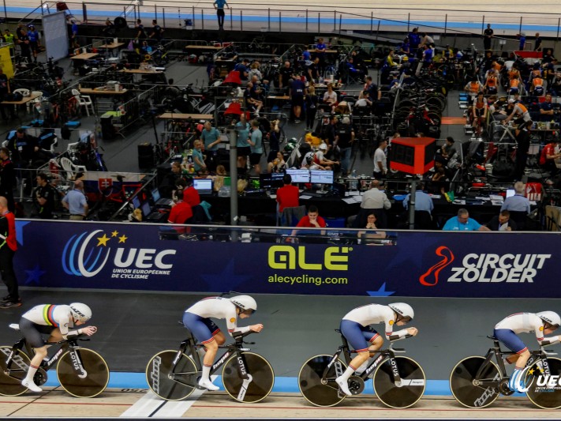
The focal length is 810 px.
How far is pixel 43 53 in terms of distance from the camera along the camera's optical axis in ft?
124

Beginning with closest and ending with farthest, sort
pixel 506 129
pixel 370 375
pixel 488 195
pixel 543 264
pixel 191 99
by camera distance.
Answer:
pixel 370 375 < pixel 543 264 < pixel 488 195 < pixel 506 129 < pixel 191 99

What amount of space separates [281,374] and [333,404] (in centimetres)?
150

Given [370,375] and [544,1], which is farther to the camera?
[544,1]

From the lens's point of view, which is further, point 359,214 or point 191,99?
point 191,99

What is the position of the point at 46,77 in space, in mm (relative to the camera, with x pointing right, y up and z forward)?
(-8520, 4819, 29654)

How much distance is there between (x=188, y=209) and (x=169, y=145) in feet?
25.5

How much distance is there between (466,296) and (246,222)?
5.03 m

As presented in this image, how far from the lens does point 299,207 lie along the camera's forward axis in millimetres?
15811

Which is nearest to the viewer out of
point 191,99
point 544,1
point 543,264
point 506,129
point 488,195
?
point 543,264

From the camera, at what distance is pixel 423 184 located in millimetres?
17068

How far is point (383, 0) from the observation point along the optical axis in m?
50.9

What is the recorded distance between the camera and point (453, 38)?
37536 millimetres

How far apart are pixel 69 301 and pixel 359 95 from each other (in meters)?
14.6

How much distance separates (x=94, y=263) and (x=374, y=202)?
5166 mm

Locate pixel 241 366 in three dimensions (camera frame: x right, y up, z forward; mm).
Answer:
(-469, -1896, 9892)

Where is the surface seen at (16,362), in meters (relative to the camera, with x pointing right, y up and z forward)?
(-3.28, -1.89, 10.12)

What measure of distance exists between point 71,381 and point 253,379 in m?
2.26

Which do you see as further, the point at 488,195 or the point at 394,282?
the point at 488,195

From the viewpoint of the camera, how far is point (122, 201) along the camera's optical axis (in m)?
18.0

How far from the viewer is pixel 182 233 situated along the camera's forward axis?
13638 millimetres

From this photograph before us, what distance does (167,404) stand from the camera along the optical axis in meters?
9.90

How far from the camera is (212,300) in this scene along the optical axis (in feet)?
31.6
